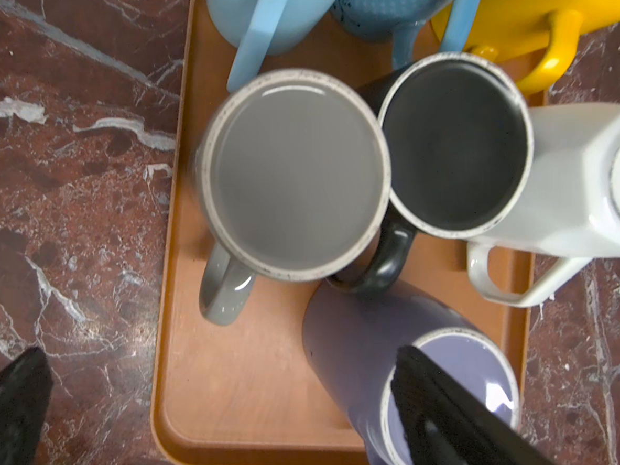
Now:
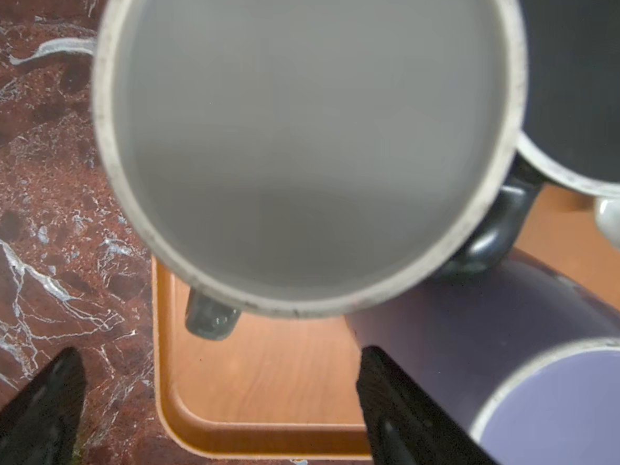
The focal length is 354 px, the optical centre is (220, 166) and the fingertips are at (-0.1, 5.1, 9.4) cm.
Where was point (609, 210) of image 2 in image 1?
[475, 268]
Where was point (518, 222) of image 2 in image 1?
[404, 254]
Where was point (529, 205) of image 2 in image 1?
[410, 243]
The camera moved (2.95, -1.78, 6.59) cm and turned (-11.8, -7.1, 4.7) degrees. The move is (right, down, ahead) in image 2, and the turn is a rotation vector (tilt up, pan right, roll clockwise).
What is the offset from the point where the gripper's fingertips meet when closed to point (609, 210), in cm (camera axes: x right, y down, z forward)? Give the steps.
Same point in image 1: (475, 268)
Lens distortion: small
With the camera's turn undone = (475, 268) rotated by (11.8, 7.1, -4.7) degrees = (543, 175)
Shift in x = 543 - 609 = -66 px
Pixels from centre = 543 - 220 = 323 px
Depth = (focal length * move right - pixels from centre * move ahead) / shift = (354 * 2.95 - 323 * 6.59) / (-66) = (1044.3 - 2128.57) / (-66) = -1084.27 / (-66) = 16.4 cm
Right of the camera: about 18.1 cm
Down from the camera: about 1.9 cm
From the fingertips = (right, down, depth) - fingertips = (18.1, 1.9, 16.4) - (-0.1, 5.1, 9.4) = (18.2, -3.2, 7.0) cm
Is that point where the fingertips would close? no
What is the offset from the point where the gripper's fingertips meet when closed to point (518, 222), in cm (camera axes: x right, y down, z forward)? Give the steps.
Same point in image 1: (404, 254)
Lens distortion: small, but non-square pixels can throw off triangulation
Depth by eye: about 9.7 cm
Right of the camera = (x - centre x) * depth / focal length = (518 - 220) * 9.7 / 354 = 8.2 cm
Down from the camera = (y - centre y) * depth / focal length = (222 - 166) * 9.7 / 354 = 1.5 cm
From the fingertips = (right, down, depth) - fingertips = (8.2, 1.5, 9.7) - (-0.1, 5.1, 9.4) = (8.3, -3.6, 0.3) cm
Is that point where the fingertips would close? no
